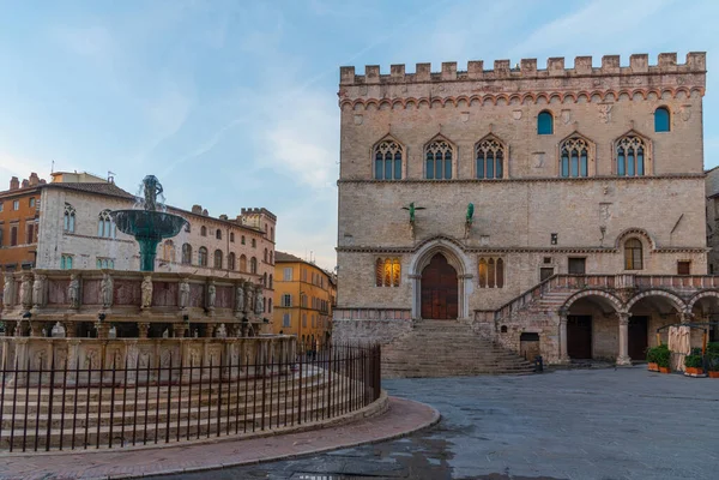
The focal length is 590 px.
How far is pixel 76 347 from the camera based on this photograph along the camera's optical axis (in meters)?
10.2

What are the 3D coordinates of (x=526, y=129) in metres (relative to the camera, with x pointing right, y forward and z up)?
(9.18, 32.12, 6.08)

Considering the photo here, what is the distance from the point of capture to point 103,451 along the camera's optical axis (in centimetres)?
830

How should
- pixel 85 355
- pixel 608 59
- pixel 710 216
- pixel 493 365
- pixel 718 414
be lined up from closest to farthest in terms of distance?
pixel 85 355
pixel 718 414
pixel 493 365
pixel 608 59
pixel 710 216

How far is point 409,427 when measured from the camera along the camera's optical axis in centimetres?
1091

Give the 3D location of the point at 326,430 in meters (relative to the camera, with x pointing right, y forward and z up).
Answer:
(-0.58, 10.34, -3.36)

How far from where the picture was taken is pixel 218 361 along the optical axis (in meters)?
11.1

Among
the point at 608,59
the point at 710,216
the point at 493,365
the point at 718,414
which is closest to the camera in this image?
the point at 718,414

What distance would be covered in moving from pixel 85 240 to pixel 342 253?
18.7 meters

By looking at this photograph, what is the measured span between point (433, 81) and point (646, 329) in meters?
17.6

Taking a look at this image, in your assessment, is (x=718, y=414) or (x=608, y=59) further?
(x=608, y=59)

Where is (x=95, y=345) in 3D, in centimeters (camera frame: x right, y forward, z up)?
(-462, 1023, -183)

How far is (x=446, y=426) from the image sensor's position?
11562mm

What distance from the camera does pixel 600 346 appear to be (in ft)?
100

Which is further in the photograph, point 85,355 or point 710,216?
point 710,216

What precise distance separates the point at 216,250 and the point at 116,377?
40398 mm

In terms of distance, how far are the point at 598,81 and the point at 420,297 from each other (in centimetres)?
1518

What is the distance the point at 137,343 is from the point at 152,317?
136cm

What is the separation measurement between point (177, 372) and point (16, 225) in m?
36.0

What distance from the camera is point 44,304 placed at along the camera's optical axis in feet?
39.1

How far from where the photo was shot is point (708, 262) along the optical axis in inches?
1436

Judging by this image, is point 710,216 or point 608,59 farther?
point 710,216

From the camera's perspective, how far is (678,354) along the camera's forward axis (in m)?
24.2
